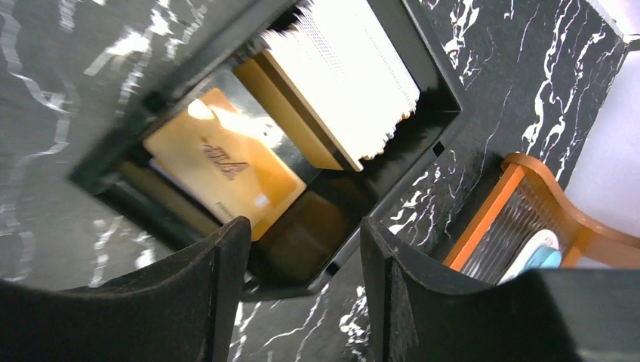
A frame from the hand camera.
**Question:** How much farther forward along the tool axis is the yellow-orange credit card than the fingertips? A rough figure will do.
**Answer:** 0.06 m

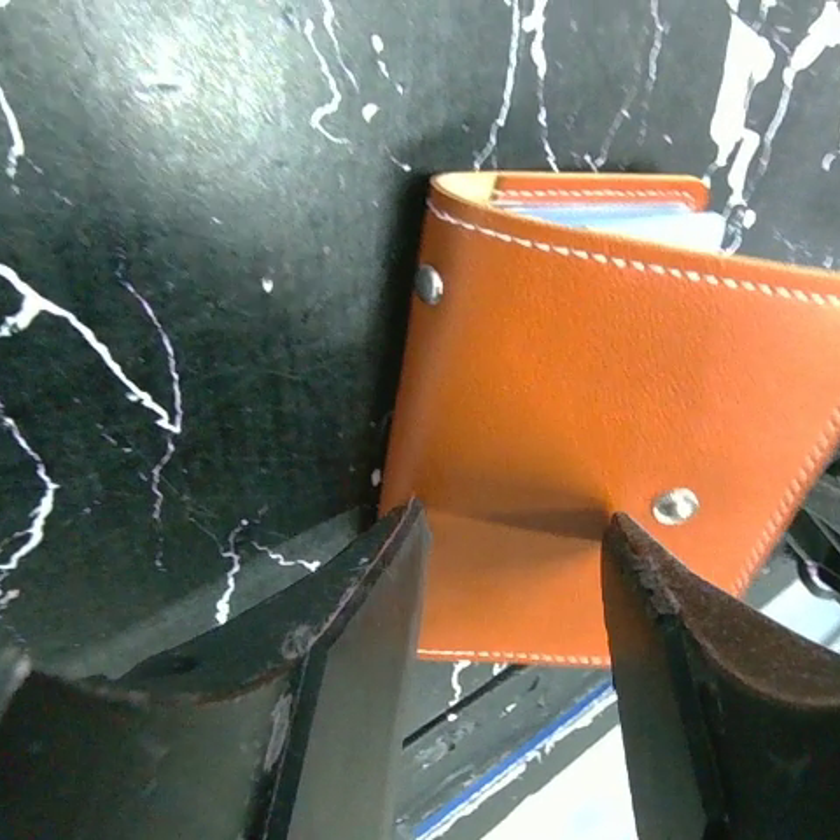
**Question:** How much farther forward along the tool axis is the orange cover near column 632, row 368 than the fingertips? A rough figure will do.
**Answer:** 0.01 m

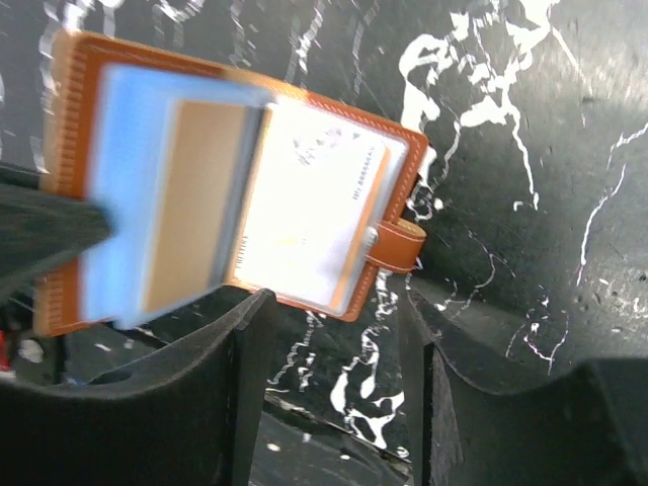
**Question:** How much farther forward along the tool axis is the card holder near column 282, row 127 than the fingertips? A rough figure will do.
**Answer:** 0.07 m

